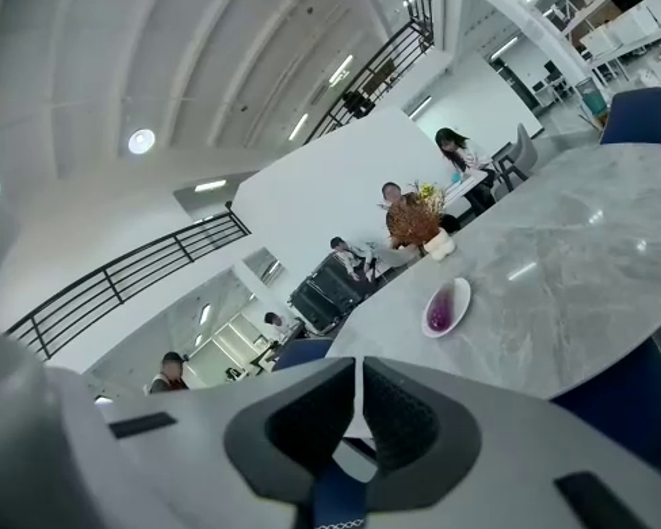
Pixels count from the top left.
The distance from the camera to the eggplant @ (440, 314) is 529 mm.
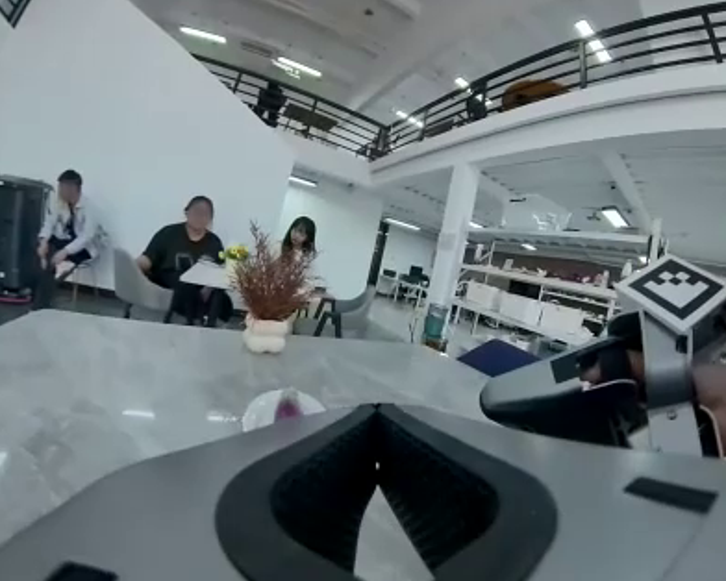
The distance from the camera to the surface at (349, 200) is 7897 mm.
